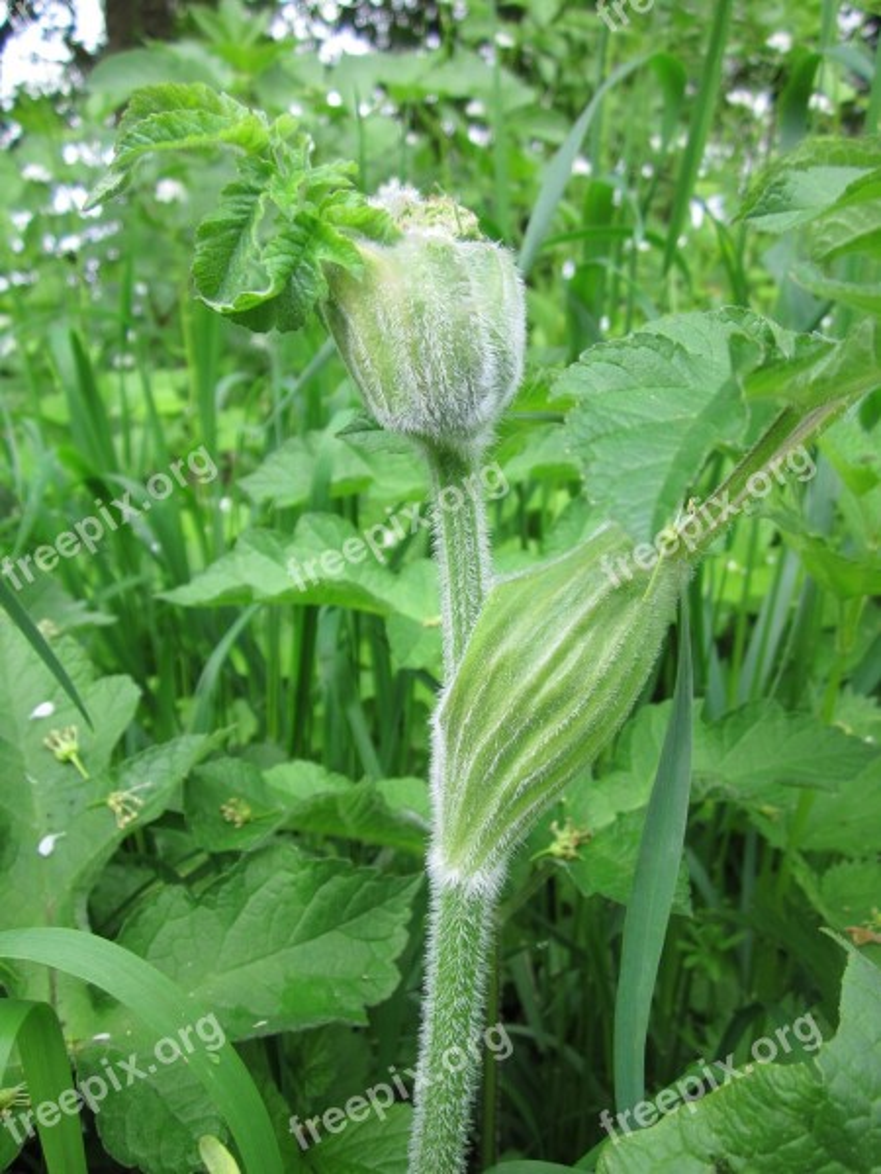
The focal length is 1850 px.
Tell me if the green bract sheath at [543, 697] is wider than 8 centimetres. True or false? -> False.
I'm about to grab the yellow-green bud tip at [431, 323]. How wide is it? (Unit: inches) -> 1.6
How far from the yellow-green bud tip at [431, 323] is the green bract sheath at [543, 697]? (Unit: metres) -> 0.083
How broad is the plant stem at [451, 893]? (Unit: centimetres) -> 1.4
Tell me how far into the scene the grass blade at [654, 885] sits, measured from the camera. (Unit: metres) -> 0.403
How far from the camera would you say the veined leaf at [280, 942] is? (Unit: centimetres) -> 44.5
